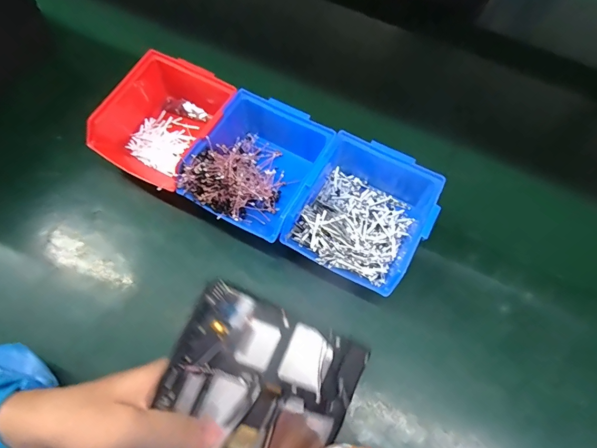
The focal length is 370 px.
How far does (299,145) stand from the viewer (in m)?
0.471

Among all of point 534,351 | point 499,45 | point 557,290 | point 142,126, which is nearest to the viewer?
point 534,351

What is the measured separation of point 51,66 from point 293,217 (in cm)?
37.8

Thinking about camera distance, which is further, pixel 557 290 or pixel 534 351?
pixel 557 290

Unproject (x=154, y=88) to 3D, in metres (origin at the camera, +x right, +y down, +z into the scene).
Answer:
(-0.176, -0.164, 0.461)

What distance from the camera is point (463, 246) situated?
0.430m

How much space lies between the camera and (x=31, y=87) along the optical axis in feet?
1.567

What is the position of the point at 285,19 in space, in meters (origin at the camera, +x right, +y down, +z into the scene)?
(-0.025, -0.350, 0.671)

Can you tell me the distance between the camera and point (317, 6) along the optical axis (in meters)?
0.665

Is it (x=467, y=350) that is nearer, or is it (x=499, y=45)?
(x=467, y=350)

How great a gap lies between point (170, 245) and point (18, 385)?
0.618ft

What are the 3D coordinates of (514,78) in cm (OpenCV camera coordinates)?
(36.0, -24.2, 66.1)

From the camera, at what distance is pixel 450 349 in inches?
14.82

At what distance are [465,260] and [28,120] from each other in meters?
0.570

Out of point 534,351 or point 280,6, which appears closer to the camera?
point 534,351

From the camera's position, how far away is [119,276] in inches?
15.52

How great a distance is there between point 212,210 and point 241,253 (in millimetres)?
59

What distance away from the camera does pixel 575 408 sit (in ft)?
1.170

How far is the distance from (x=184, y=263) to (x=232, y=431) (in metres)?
0.195

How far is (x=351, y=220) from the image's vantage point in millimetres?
402

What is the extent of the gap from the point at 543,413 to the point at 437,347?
0.109 metres

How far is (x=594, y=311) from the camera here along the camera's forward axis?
409 millimetres

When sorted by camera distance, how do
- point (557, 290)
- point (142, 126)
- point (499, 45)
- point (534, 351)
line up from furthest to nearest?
1. point (499, 45)
2. point (142, 126)
3. point (557, 290)
4. point (534, 351)
